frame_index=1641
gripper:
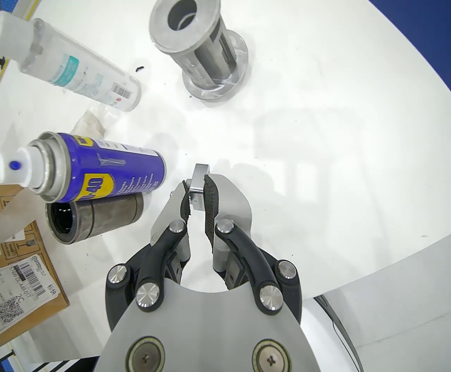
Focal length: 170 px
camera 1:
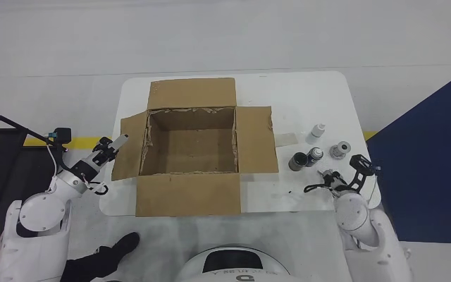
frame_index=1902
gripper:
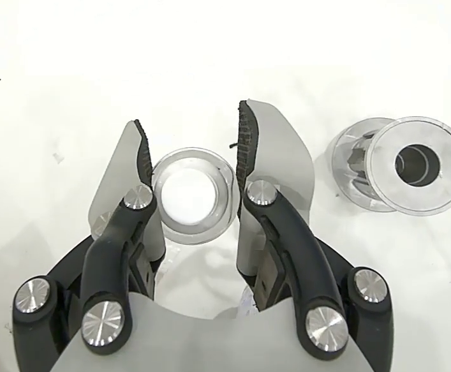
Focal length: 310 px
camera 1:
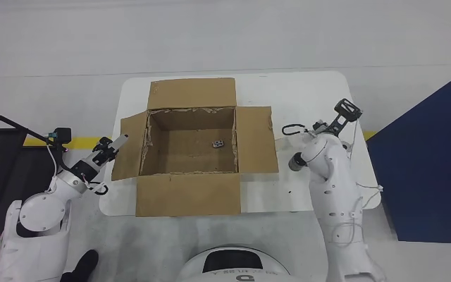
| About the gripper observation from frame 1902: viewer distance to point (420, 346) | 0.203 m |
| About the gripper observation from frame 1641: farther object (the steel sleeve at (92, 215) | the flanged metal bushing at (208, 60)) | the steel sleeve |
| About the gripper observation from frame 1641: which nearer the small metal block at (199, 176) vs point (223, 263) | point (223, 263) |
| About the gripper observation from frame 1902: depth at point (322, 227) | 0.209 m |
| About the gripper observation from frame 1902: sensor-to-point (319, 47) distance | 0.197 m |
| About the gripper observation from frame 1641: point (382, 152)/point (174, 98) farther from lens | point (174, 98) |
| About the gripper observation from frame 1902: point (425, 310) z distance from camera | 0.200 m |
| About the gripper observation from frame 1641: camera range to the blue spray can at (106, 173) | 0.111 m |
